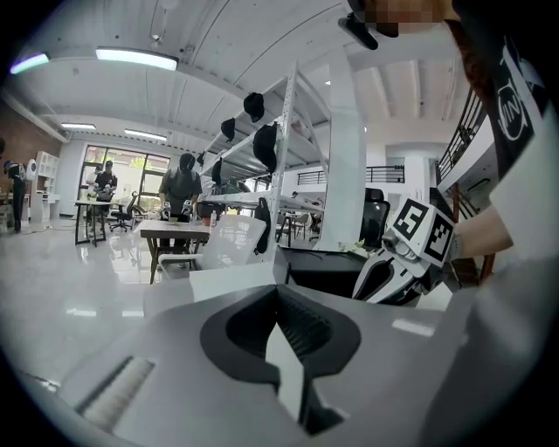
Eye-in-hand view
Q: Between the surface at (273, 195) and the surface at (346, 114), which is at greater depth?
A: The surface at (346, 114)
Q: Between the surface at (189, 189) and the surface at (200, 237), which is at greater depth?
A: The surface at (189, 189)
Q: Between the surface at (311, 255) and the surface at (260, 152), which is at greater depth?
A: The surface at (260, 152)
Q: If you stretched a string from the surface at (189, 189) straight to the surface at (311, 255), how long would it be? Roughly is fine.
A: 1.82 metres
Q: Can you tell how far the surface at (290, 260) is from the camera? Roughly is fine.
A: 0.28 metres
